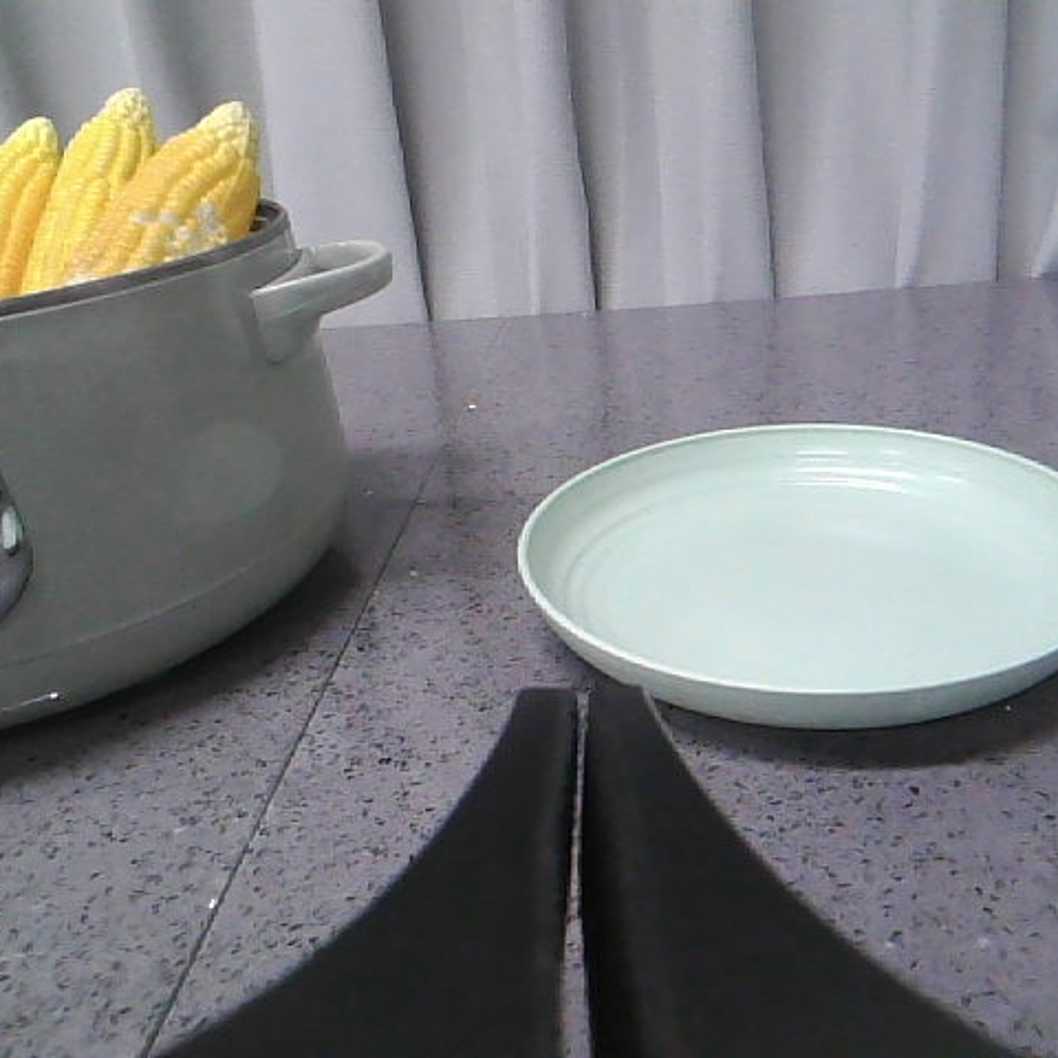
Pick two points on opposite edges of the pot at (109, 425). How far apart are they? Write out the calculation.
Physical size ≈ 11.8 cm
Opposite edges: (67, 290), (183, 658)
Size in the image = sqrt((183 - 67)^2 + (658 - 290)^2) = 386 px
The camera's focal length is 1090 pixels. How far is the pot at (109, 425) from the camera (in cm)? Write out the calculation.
Depth = focal length * physical size / size in the image = 1090 * 11.8 / 386 = 33.3 cm
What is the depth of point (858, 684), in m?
0.323
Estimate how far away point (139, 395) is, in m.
0.316
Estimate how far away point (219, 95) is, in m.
0.759
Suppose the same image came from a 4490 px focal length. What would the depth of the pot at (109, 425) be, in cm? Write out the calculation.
Depth = focal length * physical size / size in the image = 4490 * 11.8 / 386 = 137.3 cm
